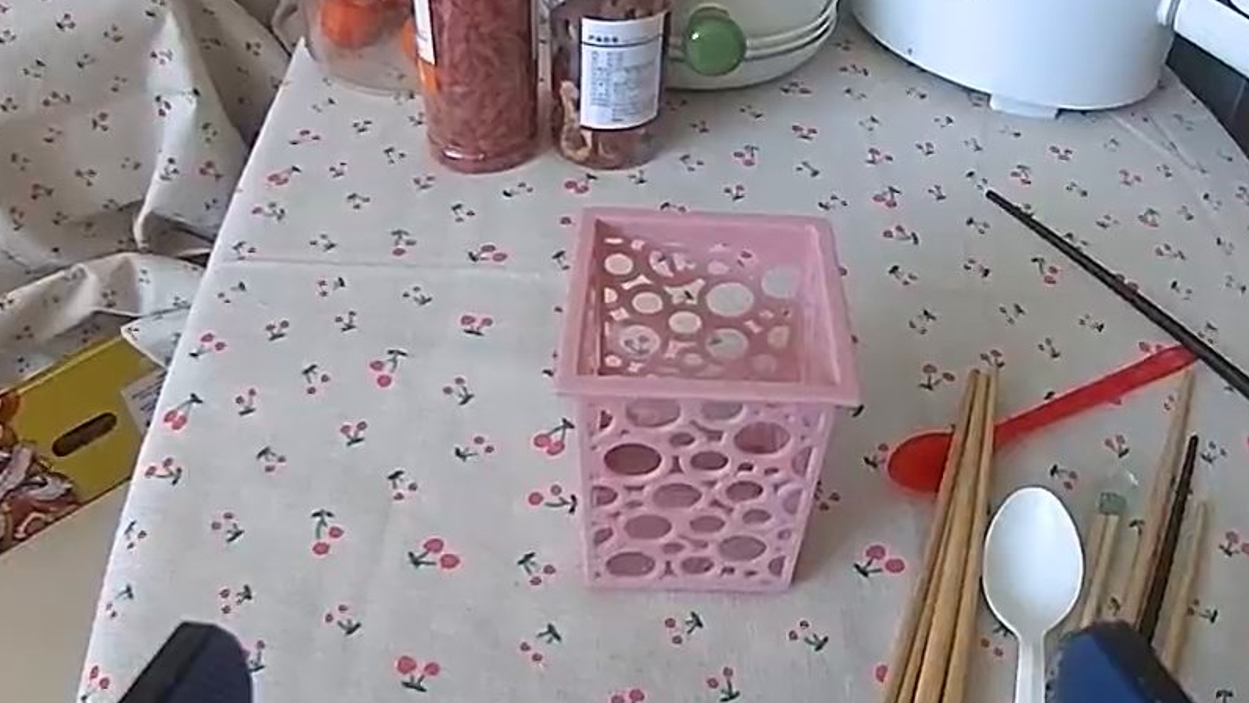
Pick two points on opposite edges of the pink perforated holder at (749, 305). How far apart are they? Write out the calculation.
Physical span ≈ 11.7 cm
Opposite edges: (700, 585), (713, 215)
Span in pixels = √((713 - 700)² + (585 - 215)²) = 370 px
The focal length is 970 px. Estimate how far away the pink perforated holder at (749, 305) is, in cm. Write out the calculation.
Depth = focal length × physical span / span in pixels = 970 × 11.7 / 370 = 30.7 cm
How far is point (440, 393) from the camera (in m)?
0.366
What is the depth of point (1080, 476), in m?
0.347
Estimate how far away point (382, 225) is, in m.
0.433
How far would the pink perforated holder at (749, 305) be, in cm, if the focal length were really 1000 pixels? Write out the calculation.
Depth = focal length × physical span / span in pixels = 1000 × 11.7 / 370 = 31.6 cm
